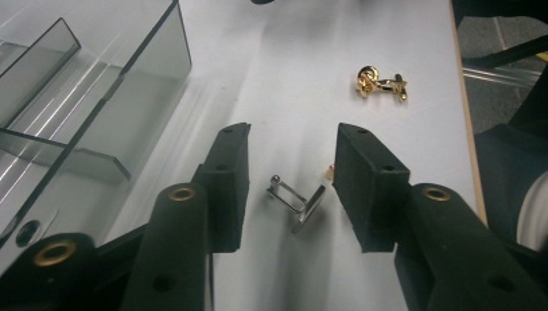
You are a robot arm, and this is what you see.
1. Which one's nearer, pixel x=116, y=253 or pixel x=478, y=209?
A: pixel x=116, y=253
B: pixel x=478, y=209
A
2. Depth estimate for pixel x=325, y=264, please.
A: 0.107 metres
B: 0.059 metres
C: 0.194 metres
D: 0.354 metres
A
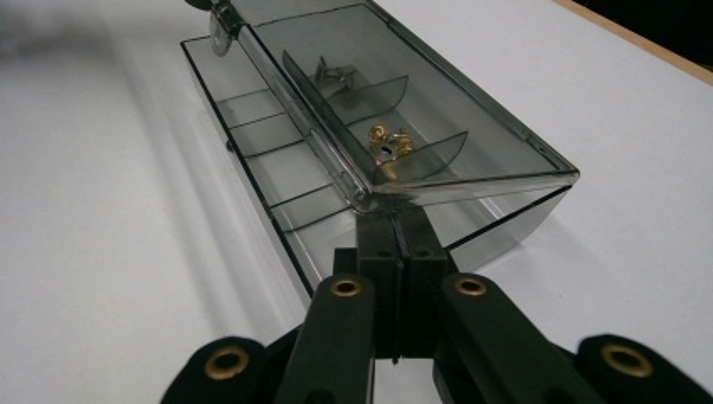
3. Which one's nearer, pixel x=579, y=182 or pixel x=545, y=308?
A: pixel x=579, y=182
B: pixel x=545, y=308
B
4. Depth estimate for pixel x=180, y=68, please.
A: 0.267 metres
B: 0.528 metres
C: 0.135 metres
A
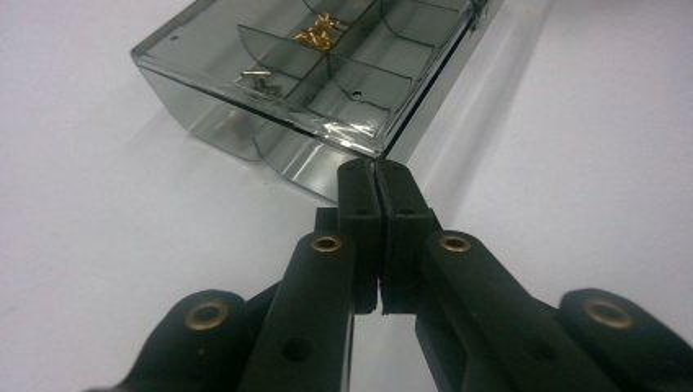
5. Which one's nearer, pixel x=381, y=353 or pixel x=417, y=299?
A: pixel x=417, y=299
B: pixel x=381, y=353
A
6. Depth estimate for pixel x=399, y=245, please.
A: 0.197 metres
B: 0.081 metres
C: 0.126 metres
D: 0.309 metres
B
